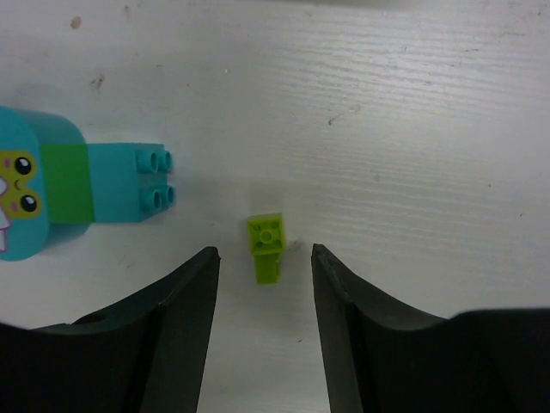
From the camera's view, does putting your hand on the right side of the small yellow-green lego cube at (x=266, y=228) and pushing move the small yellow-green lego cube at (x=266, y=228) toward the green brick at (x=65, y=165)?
yes

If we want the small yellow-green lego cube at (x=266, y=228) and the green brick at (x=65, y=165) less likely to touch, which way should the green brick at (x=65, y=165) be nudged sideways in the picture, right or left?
left

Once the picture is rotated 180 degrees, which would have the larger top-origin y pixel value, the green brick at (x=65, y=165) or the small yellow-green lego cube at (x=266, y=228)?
the green brick

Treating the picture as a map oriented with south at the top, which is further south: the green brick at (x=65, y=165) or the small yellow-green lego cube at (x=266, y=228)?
the green brick

